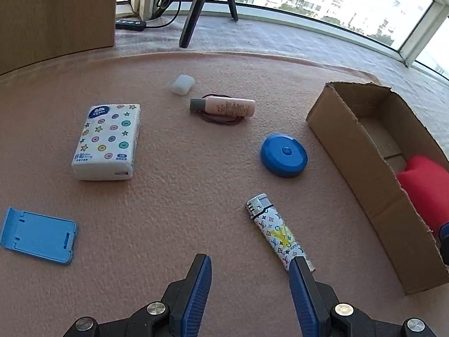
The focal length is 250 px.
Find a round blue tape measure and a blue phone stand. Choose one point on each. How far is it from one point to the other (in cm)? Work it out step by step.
Round blue tape measure: at (284, 155), depth ≈ 24.8 cm
Blue phone stand: at (38, 236), depth ≈ 14.6 cm
Gap in the image plane ≈ 22.0 cm
Depth gap = 24.8 - 14.6 = 10.2 cm
Total distance = sqrt(gap in the image plane^2 + depth gap^2) = sqrt(22.0^2 + 10.2^2) = 24.2 cm
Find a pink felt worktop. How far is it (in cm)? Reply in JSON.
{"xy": [152, 211], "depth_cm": 19.4}
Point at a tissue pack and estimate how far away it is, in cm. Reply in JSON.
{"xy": [107, 141], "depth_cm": 18.0}
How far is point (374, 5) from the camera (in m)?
0.520
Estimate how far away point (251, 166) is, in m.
0.246
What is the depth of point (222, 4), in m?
0.430
